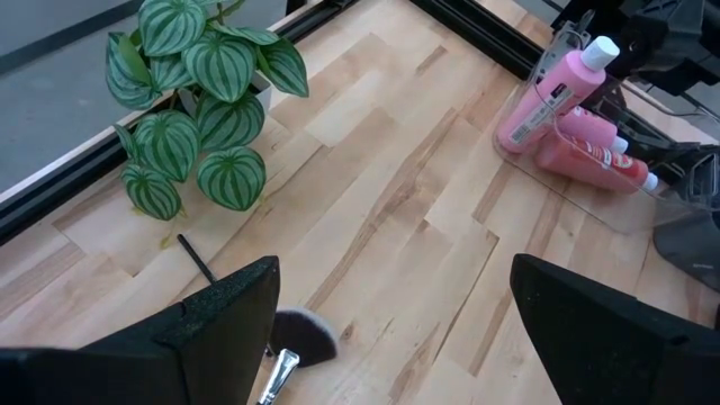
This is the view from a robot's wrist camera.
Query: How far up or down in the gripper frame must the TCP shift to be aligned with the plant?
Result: Up 6.9 cm
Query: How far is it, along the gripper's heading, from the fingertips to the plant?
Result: 20.8 cm
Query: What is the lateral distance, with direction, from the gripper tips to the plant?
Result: Left 14.1 cm
